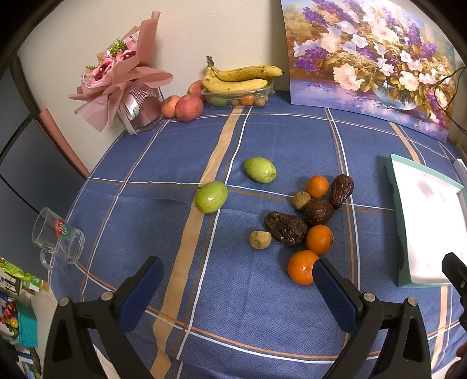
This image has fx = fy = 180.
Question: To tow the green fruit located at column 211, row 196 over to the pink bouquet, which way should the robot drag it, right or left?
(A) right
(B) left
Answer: B

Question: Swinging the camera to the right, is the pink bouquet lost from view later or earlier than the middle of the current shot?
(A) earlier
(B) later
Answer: A

